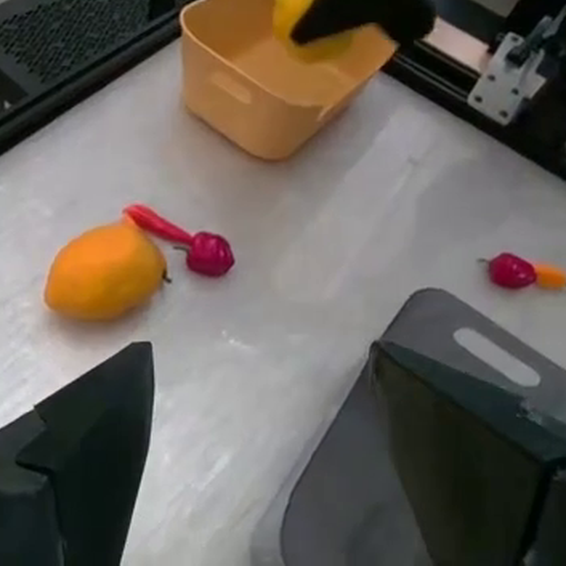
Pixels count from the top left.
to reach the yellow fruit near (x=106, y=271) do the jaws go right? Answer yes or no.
no
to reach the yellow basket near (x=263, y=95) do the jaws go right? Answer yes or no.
yes
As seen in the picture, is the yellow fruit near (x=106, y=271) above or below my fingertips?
The yellow fruit near (x=106, y=271) appears above the fingertips in the picture.
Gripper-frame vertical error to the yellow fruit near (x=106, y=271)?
The TCP, moving up or down in the gripper's own frame to center on the yellow fruit near (x=106, y=271), needs to go 47 mm down.
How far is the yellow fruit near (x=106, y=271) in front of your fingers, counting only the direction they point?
Measured along the approach axis, the fingertips are short of the yellow fruit near (x=106, y=271) by 205 mm.
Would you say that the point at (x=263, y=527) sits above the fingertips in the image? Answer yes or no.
No.
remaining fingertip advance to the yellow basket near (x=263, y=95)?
Only counting the approach direction, the yellow basket near (x=263, y=95) is forward of the fingertip plane by 333 mm.
